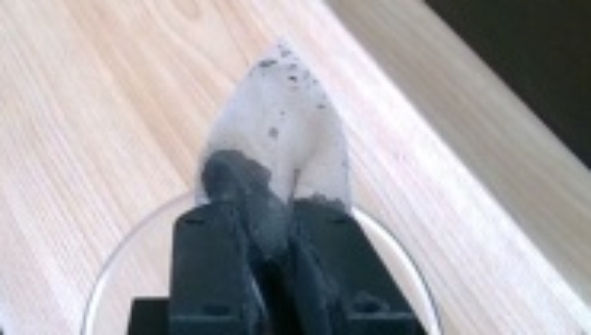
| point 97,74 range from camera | 28 centimeters. |
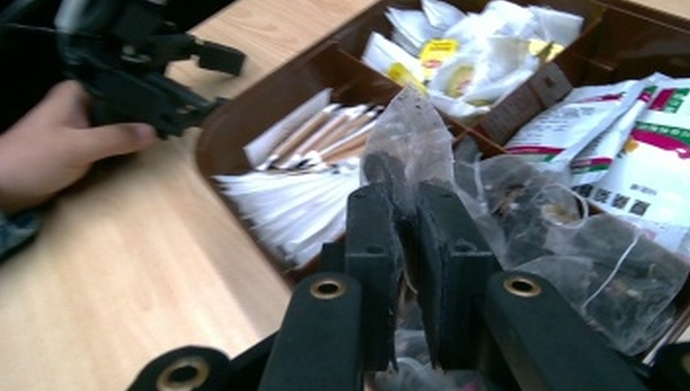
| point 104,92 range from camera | 29 centimeters. |
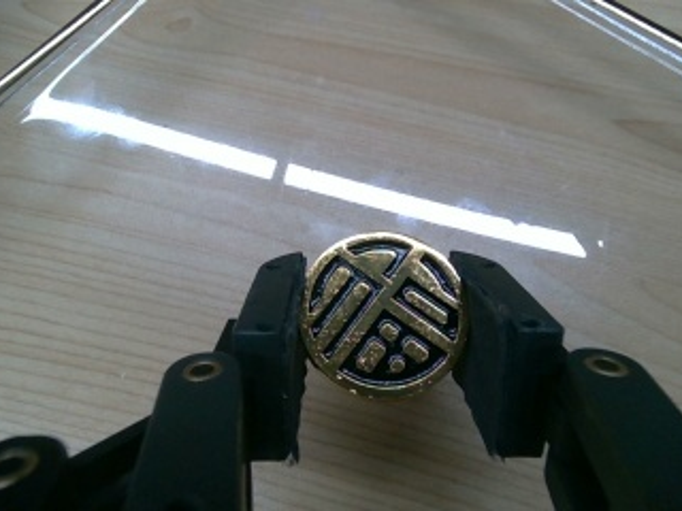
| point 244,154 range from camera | 15 centimeters. |
